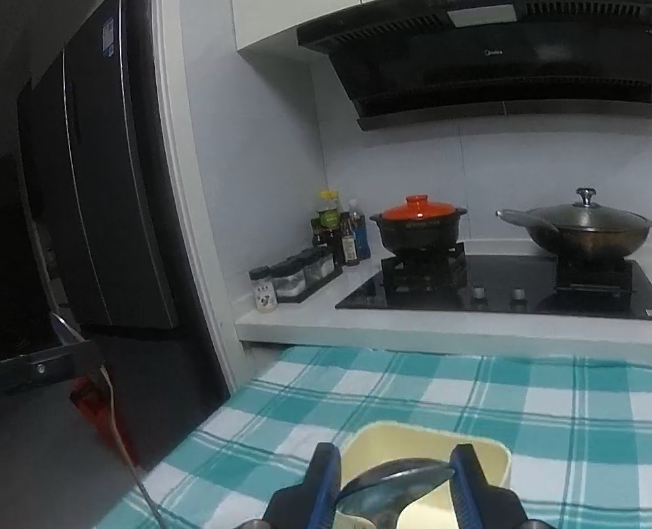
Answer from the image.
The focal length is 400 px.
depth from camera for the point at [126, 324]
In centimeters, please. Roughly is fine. 123 cm
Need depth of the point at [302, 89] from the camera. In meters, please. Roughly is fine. 1.28 m
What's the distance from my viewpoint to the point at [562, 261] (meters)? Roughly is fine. 0.81 m
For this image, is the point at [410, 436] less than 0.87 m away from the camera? Yes
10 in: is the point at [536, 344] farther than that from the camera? Yes
